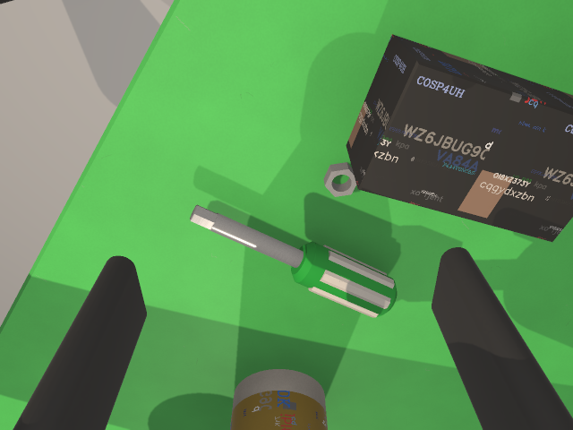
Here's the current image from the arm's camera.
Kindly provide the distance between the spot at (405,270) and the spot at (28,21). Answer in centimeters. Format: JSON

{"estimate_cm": 88.4}

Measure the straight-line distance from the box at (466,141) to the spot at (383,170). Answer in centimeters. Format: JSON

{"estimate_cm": 2.8}

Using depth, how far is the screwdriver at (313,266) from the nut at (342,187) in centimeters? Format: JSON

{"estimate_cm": 3.8}

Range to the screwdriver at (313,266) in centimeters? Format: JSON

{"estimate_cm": 19.9}

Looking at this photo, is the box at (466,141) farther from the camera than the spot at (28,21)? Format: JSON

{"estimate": false}

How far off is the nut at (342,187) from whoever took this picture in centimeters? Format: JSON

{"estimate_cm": 19.6}

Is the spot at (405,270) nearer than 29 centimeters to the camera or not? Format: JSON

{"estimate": true}

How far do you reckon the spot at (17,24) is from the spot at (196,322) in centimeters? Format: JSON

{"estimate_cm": 83.2}

